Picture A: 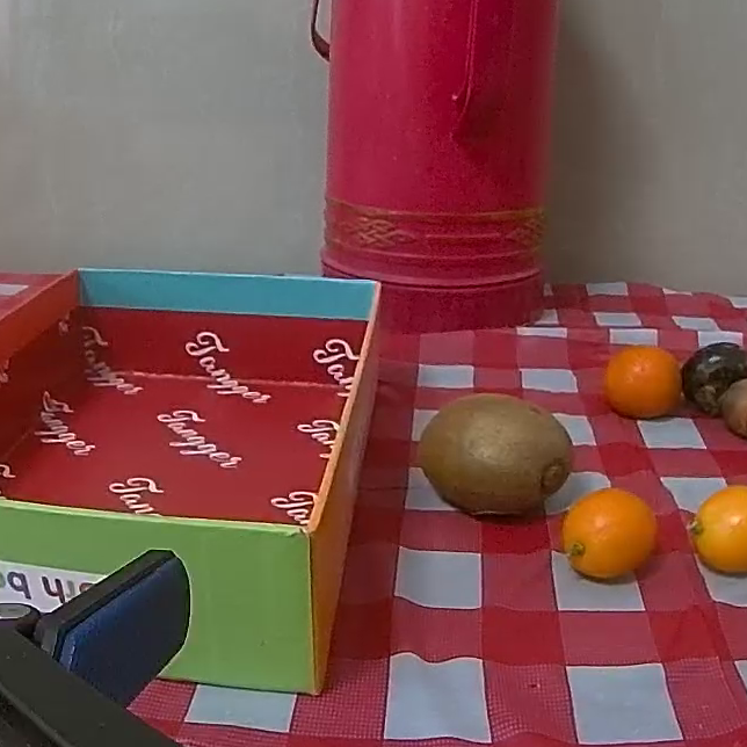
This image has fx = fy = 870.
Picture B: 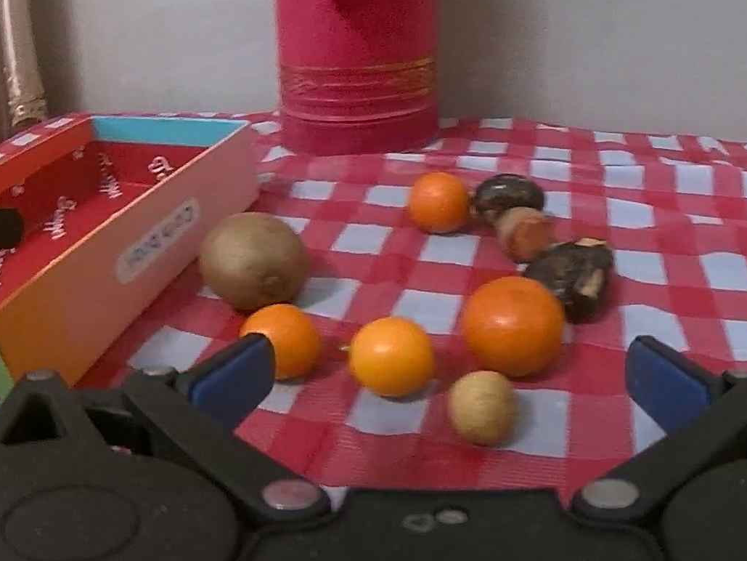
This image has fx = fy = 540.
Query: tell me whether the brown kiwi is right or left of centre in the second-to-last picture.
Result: right
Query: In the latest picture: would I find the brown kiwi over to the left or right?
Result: left
